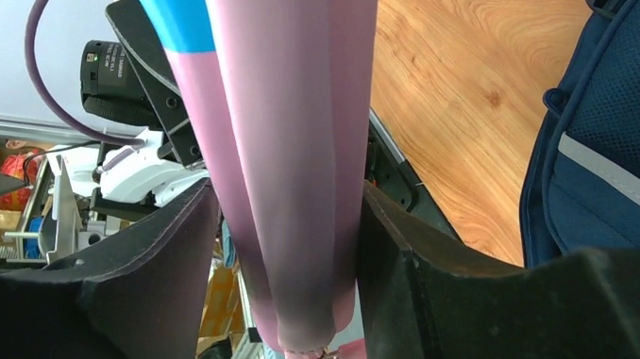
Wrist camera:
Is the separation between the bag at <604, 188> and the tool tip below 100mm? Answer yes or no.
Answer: No
